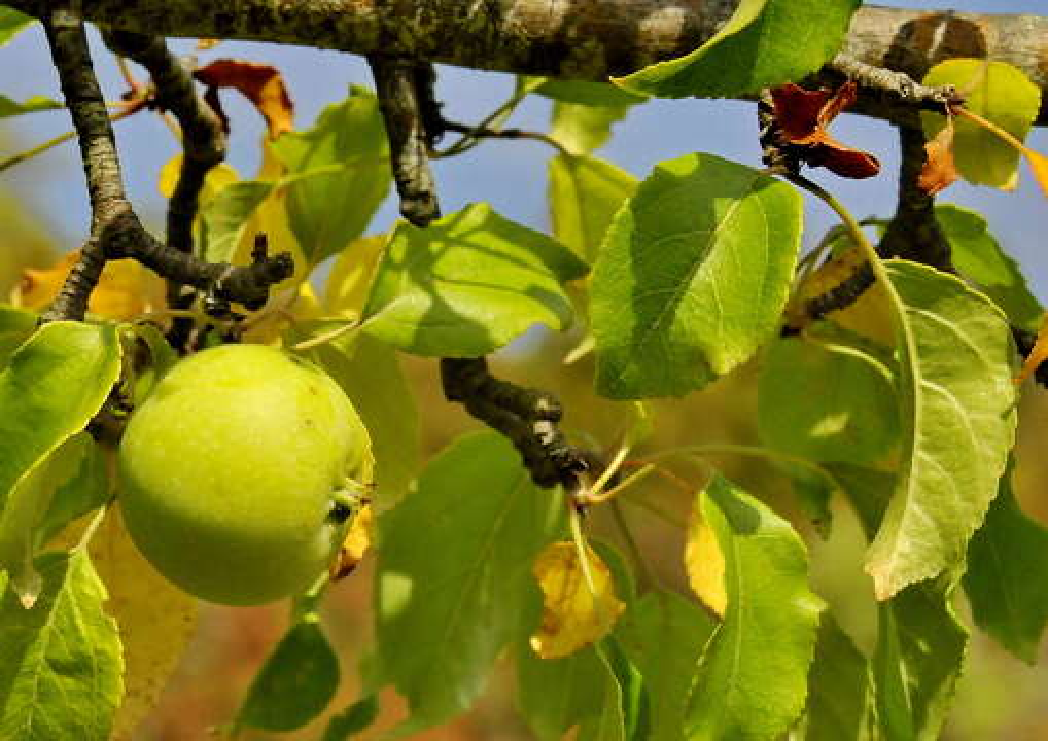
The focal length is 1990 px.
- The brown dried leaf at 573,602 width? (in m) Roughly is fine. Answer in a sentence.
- The width of the brown dried leaf at 573,602 is 0.02 meters.
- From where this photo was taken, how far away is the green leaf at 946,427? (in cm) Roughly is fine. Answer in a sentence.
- The green leaf at 946,427 sits 48 centimeters from the camera.
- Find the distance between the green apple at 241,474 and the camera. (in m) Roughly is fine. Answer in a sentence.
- Seen from the camera, the green apple at 241,474 lies at a depth of 0.46 meters.
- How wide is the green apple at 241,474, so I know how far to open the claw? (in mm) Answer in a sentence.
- The width of the green apple at 241,474 is 61 millimeters.
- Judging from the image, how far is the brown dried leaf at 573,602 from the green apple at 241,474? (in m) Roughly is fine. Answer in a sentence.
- distance from the brown dried leaf at 573,602 to the green apple at 241,474 is roughly 0.11 meters
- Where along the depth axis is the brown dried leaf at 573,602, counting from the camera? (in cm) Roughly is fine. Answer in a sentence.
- From the lens, the brown dried leaf at 573,602 is about 53 centimeters away.
